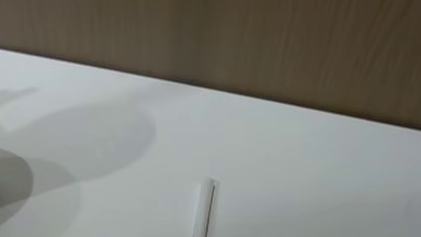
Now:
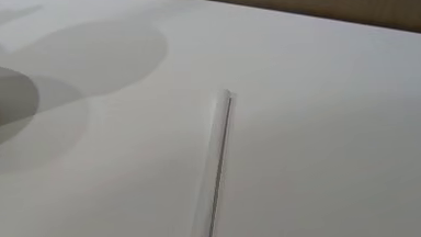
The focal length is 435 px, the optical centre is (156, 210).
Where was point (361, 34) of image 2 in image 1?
[335, 124]
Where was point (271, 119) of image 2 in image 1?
[251, 207]
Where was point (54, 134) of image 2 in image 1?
[46, 219]
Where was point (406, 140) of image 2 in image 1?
[376, 232]
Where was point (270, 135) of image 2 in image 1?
[250, 224]
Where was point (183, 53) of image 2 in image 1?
[170, 138]
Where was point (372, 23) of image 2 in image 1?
[344, 114]
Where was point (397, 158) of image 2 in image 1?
out of view
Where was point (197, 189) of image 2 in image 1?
out of view
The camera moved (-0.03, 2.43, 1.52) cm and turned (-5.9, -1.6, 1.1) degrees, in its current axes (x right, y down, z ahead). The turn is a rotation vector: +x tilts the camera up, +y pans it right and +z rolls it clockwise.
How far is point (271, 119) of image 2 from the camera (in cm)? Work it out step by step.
In image 1: (251, 207)
Lens distortion: small
Corrected for the turn = (251, 207) rotated by (5.9, 1.6, -1.1) degrees = (264, 160)
Shift in y = 160 - 119 = 41 px
Pixels from centre = 160 - 210 = -50 px
Depth = (focal length * move down - pixels from centre * move ahead) / shift = (435 * 2.43 - (-50) * 1.52) / 41 = (1057.05 - (-76)) / 41 = 1133.05 / 41 = 27.6 cm
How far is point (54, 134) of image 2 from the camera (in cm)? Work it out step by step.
In image 1: (46, 219)
Lens distortion: small
Corrected for the turn = (46, 219) rotated by (5.9, 1.6, -1.1) degrees = (58, 176)
Shift in y = 176 - 134 = 42 px
Pixels from centre = 176 - 210 = -34 px
Depth = (focal length * move down - pixels from centre * move ahead) / shift = (435 * 2.43 - (-34) * 1.52) / 42 = (1057.05 - (-51.68)) / 42 = 1108.73 / 42 = 26.4 cm
